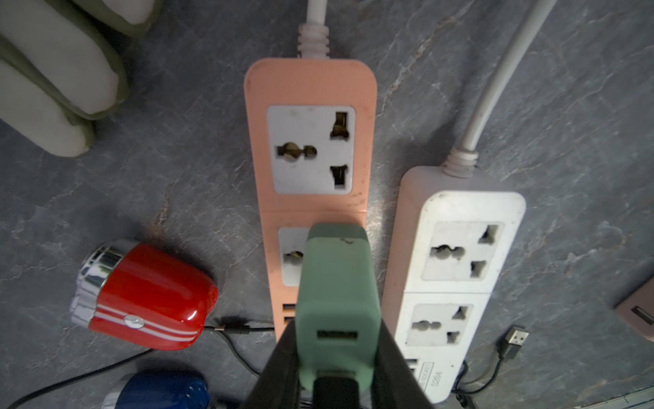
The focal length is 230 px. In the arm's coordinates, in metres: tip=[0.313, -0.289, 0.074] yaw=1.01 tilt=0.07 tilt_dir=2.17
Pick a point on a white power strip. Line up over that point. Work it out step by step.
White power strip: at (457, 217)
Where the gripper would land: (327, 248)
Offset right in the image ≈ 0.059 m
Offset up in the image ≈ 0.036 m
Image right, in the arm's axes = (cos(yaw), sin(yaw)) = (cos(1.01), sin(1.01)) = (0.532, 0.847)
Image up, in the arm's axes = (-sin(yaw), cos(yaw)) = (-0.847, 0.532)
Move = offset right · image right + offset up · image up = 0.059 · (0.532, 0.847) + 0.036 · (-0.847, 0.532) = (0.001, 0.069) m
New position = tip + move = (0.313, -0.289) + (0.001, 0.069) = (0.314, -0.220) m
Length of the move = √(0.001² + 0.069²) = 0.069 m
Lined up to begin with (within 0.02 m)? 0.069 ≥ 0.02, so no
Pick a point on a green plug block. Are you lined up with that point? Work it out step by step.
Green plug block: at (337, 310)
Where the gripper would land: (327, 248)
Offset right in the image ≈ 0.002 m
Offset up in the image ≈ 0.031 m, ignoring height (the point only appears below the landing spot because of the viewpoint)
Image right, in the arm's axes = (cos(yaw), sin(yaw)) = (cos(1.01), sin(1.01)) = (0.532, 0.847)
Image up, in the arm's axes = (-sin(yaw), cos(yaw)) = (-0.847, 0.532)
Move = offset right · image right + offset up · image up = 0.002 · (0.532, 0.847) + 0.031 · (-0.847, 0.532) = (-0.025, 0.018) m
New position = tip + move = (0.313, -0.289) + (-0.025, 0.018) = (0.288, -0.271) m
Length of the move = √((-0.025)² + 0.018²) = 0.031 m
Lined up (within 0.02 m)? 0.031 ≥ 0.02, so no
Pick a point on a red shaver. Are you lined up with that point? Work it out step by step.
Red shaver: at (146, 299)
Where the gripper would land: (327, 248)
Offset right in the image ≈ -0.098 m
Offset up in the image ≈ -0.010 m
Image right, in the arm's axes = (cos(yaw), sin(yaw)) = (cos(1.01), sin(1.01)) = (0.532, 0.847)
Image up, in the arm's axes = (-sin(yaw), cos(yaw)) = (-0.847, 0.532)
Move = offset right · image right + offset up · image up = -0.098 · (0.532, 0.847) + (-0.010) · (-0.847, 0.532) = (-0.044, -0.088) m
New position = tip + move = (0.313, -0.289) + (-0.044, -0.088) = (0.269, -0.377) m
Length of the move = √((-0.044)² + (-0.088)²) = 0.098 m
Lined up (within 0.02 m)? 0.098 ≥ 0.02, so no
